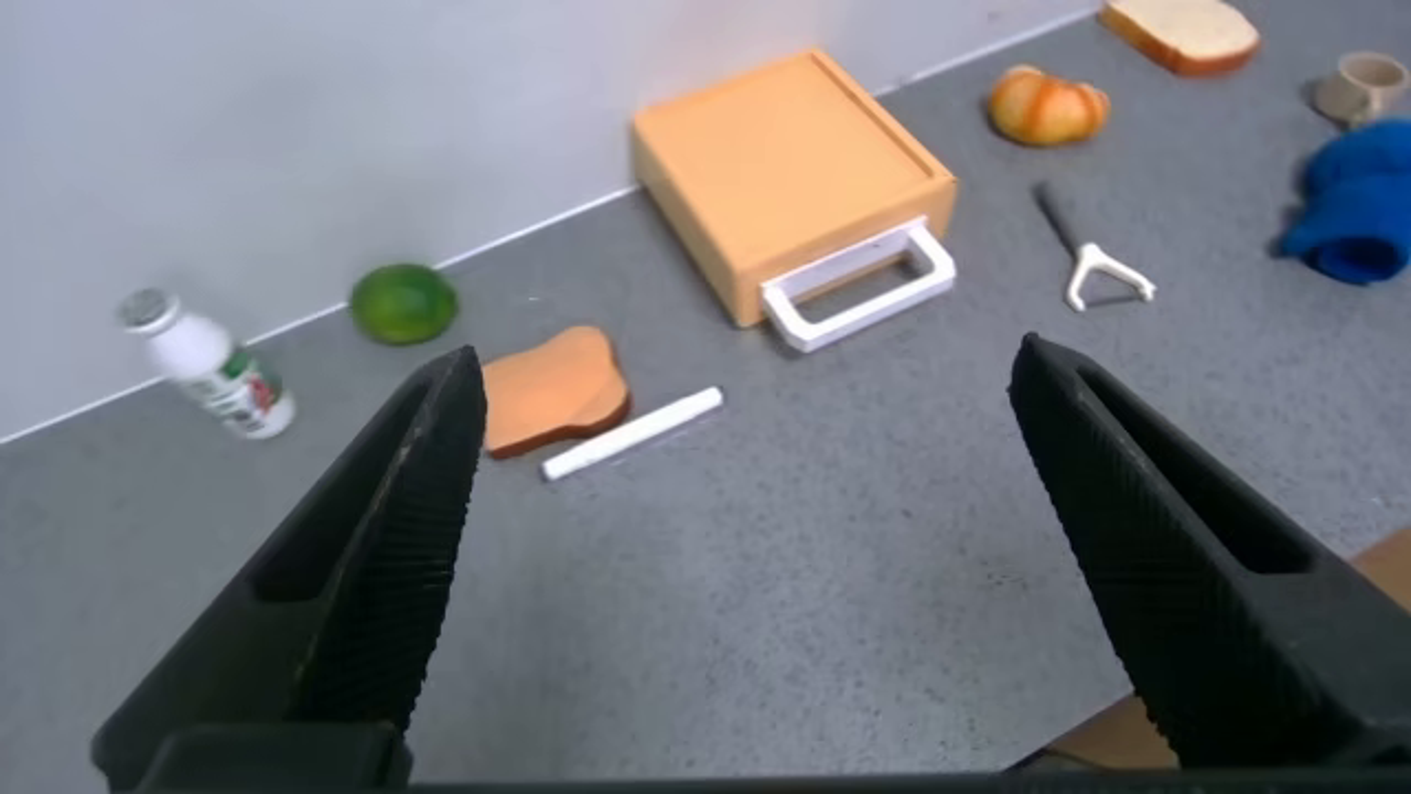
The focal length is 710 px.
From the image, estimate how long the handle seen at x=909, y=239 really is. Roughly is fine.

149mm

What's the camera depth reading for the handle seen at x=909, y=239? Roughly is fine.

570mm

